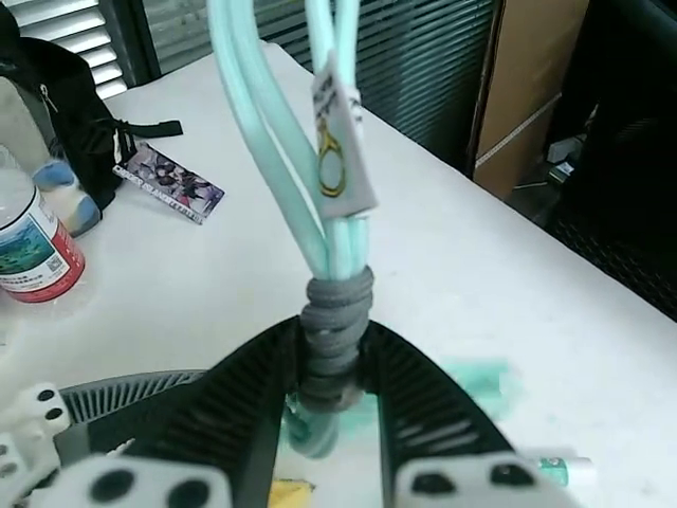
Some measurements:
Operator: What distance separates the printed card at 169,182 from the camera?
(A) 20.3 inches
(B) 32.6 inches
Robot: A
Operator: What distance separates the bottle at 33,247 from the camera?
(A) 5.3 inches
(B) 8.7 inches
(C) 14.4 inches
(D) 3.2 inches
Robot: C
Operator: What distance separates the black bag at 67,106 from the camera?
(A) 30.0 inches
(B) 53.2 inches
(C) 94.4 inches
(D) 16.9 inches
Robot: D
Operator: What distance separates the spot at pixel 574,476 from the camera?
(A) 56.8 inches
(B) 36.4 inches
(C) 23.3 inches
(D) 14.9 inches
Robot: D
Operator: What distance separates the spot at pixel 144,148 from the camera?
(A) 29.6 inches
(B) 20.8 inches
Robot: B
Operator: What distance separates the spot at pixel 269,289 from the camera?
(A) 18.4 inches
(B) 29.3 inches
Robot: A
